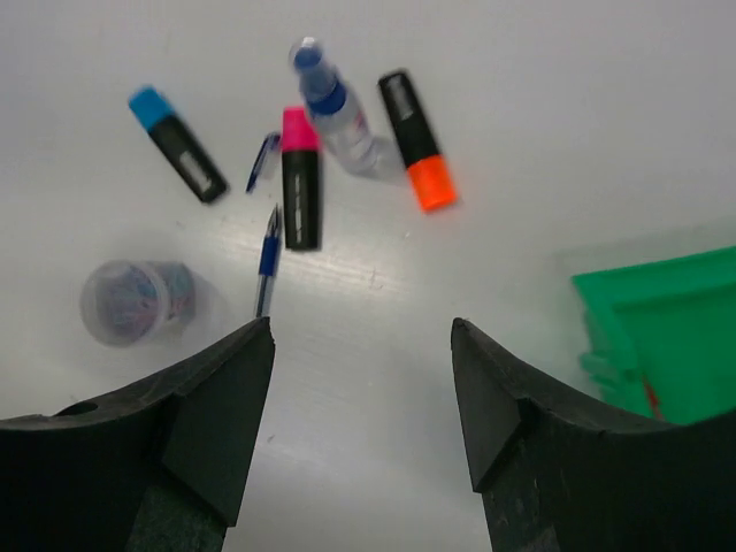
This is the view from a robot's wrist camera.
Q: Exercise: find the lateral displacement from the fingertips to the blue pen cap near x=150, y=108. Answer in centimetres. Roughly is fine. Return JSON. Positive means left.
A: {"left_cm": 17}
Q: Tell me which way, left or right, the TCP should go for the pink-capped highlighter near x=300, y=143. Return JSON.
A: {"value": "left"}
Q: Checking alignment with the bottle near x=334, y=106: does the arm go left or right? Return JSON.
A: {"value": "left"}
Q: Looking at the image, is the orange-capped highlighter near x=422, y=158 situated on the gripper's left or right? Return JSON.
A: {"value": "right"}
